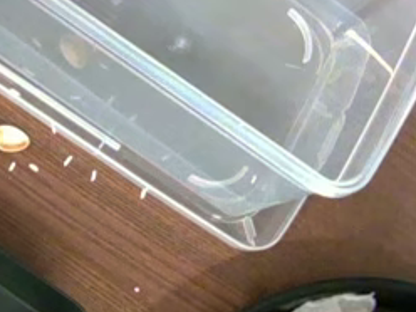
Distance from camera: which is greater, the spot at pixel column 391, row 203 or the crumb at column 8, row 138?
The spot at pixel column 391, row 203.
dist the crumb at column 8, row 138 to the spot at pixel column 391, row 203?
25.1cm.
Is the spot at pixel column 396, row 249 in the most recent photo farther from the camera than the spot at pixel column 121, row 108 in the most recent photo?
Yes.
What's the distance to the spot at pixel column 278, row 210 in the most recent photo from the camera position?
34.4cm.
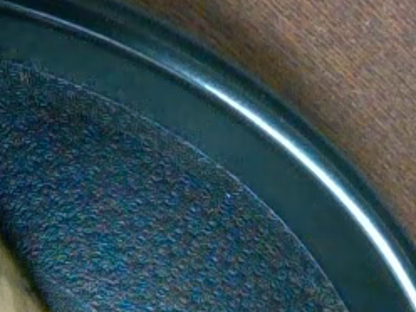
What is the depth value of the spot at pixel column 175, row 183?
14.2cm.
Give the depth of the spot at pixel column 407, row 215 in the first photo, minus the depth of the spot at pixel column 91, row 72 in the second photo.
26.3cm.
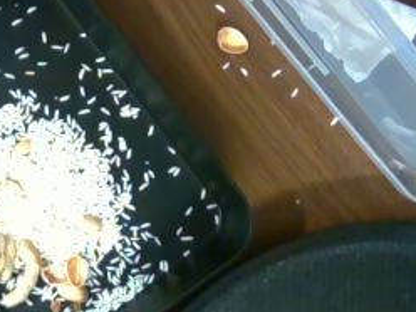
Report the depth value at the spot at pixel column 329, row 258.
36.5cm.
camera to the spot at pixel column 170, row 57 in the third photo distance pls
36.0cm.
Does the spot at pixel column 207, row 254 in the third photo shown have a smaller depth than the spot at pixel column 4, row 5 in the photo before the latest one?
No.
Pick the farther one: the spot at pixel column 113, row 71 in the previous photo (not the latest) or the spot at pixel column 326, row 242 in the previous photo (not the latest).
The spot at pixel column 326, row 242 in the previous photo (not the latest).
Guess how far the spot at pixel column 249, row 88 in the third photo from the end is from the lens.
37.0cm.
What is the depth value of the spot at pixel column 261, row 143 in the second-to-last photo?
14.0cm.
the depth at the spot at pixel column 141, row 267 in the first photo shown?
30.3cm.
